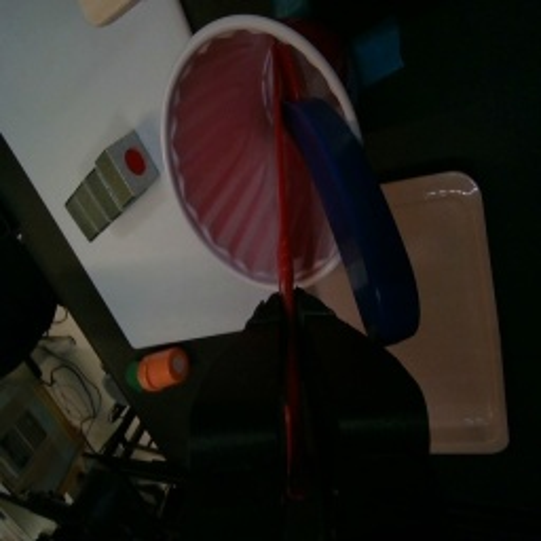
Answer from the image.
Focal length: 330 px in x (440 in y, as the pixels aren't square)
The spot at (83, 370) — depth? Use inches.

Looks like 69 inches.

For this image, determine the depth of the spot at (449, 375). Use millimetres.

About 305 millimetres.

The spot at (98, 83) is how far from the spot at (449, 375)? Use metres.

It comes to 0.38 metres.

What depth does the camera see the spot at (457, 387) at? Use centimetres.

The camera is 31 centimetres from the spot at (457, 387).

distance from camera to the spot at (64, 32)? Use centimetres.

The camera is 29 centimetres from the spot at (64, 32).

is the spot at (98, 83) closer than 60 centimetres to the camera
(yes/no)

yes

